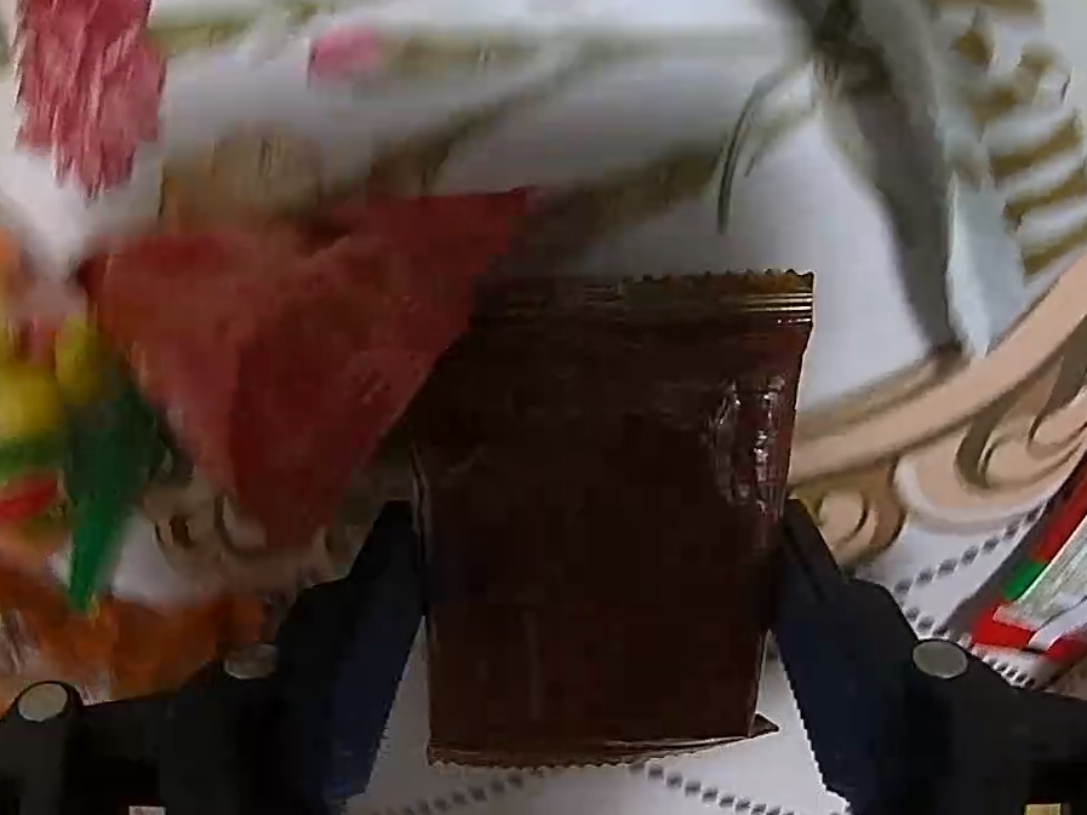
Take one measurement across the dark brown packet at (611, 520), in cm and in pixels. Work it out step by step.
Physical size ~ 5.0 cm
Edge pixels: (425, 527), (778, 515)
Apparent size = sqrt((778 - 425)**2 + (527 - 515)**2) = 353 px
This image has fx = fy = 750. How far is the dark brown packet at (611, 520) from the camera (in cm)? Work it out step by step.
Depth = focal length * physical size / apparent size = 750 * 5.0 / 353 = 10.6 cm
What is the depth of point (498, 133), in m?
0.11
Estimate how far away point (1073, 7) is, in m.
0.09
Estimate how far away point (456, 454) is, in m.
0.10
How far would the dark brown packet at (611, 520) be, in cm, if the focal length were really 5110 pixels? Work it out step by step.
Depth = focal length * physical size / apparent size = 5110 * 5.0 / 353 = 72.4 cm
